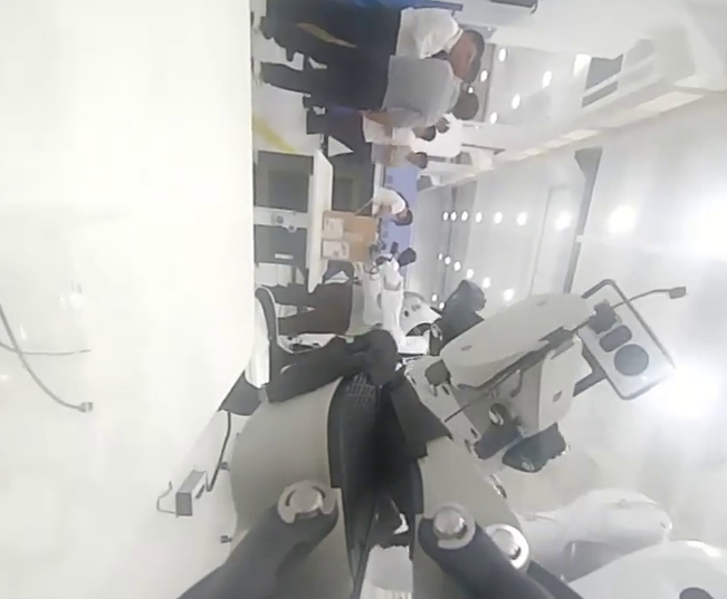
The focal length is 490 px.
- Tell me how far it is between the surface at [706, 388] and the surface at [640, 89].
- 2.84 m
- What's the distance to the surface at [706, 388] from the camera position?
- 4.42 m
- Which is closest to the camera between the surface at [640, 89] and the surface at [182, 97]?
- the surface at [182, 97]
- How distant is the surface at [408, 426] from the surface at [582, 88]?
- 6.37 m
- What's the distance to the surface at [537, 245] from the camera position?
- 6.84 m
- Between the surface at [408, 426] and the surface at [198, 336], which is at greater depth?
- the surface at [198, 336]
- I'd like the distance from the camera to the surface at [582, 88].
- 5.65 m
